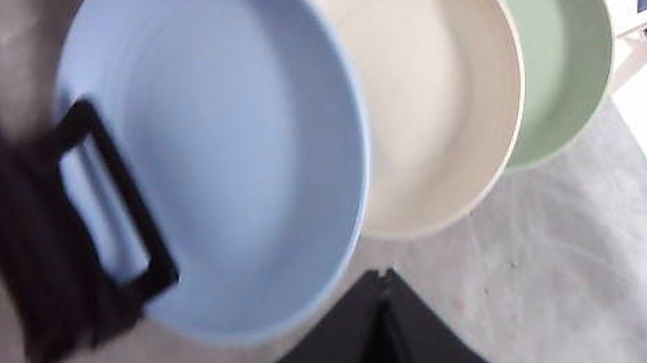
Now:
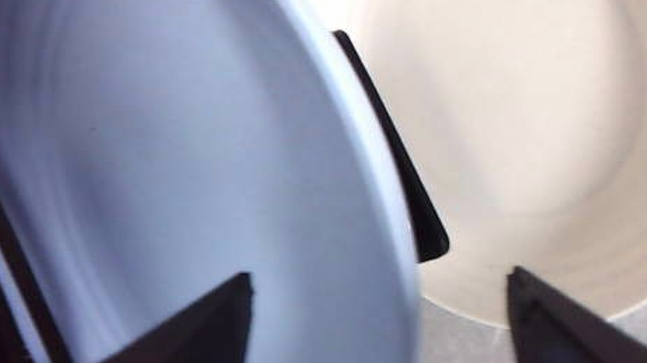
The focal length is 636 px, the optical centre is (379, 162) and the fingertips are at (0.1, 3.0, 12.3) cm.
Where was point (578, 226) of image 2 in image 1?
[441, 167]
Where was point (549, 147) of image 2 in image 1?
[421, 122]
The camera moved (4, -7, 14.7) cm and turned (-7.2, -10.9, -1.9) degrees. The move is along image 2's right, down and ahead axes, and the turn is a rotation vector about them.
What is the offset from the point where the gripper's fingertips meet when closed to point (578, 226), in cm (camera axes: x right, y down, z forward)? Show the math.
Match in image 1: (441, 167)
Lens distortion: small
Without the rotation = (441, 167) rotated by (7.2, 10.9, 1.9) degrees = (569, 89)
Shift in y = 89 - 226 = -137 px
Pixels from centre = 89 - 162 = -73 px
Depth = (focal length * move down - pixels from centre * move ahead) / shift = (636 * (-7) - (-73) * 14.7) / (-137) = (-4452 - (-1073.1)) / (-137) = -3378.9 / (-137) = 24.7 cm
Right of the camera = (x - centre x) * depth / focal length = (578 - 379) * 24.7 / 636 = 7.7 cm
Down from the camera = (y - centre y) * depth / focal length = (226 - 162) * 24.7 / 636 = 2.5 cm
Offset = (right, down, depth) - fingertips = (7.7, 2.5, 24.7) - (0.1, 3.0, 12.3) = (7.6, -0.5, 12.4) cm
Between the fingers? no
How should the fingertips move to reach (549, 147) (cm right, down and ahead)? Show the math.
Match in image 1: (421, 122)
Lens distortion: small
Without the rotation = (421, 122) rotated by (7.2, 10.9, 1.9) degrees = (550, 41)
Shift in y = 41 - 147 = -106 px
Pixels from centre = 41 - 162 = -121 px
Depth = (focal length * move down - pixels from centre * move ahead) / shift = (636 * (-7) - (-121) * 14.7) / (-106) = (-4452 - (-1778.7)) / (-106) = -2673.3 / (-106) = 25.2 cm
Right of the camera = (x - centre x) * depth / focal length = (549 - 379) * 25.2 / 636 = 6.7 cm
Down from the camera = (y - centre y) * depth / focal length = (147 - 162) * 25.2 / 636 = -0.6 cm
Offset = (right, down, depth) - fingertips = (6.7, -0.6, 25.2) - (0.1, 3.0, 12.3) = (6.6, -3.6, 12.9) cm
Between the fingers? no
